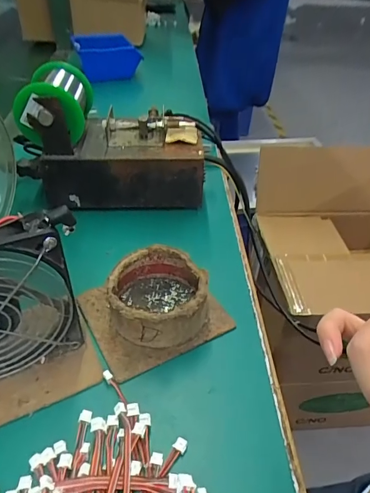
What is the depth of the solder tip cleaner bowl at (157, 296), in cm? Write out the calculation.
Edge pixels: (157, 244), (157, 348)
Physical size ≈ 8.8 cm
Apparent size = 348 − 244 = 104 px
Focal length ≈ 390 px
Distance = focal length × physical size / apparent size = 390 × 8.8 / 104 = 33.0 cm
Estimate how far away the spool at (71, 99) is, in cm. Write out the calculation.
Edge pixels: (41, 65), (41, 145)
Physical size ≈ 8.7 cm
Apparent size = 145 − 65 = 80 px
Distance = focal length × physical size / apparent size = 390 × 8.7 / 80 = 42.4 cm
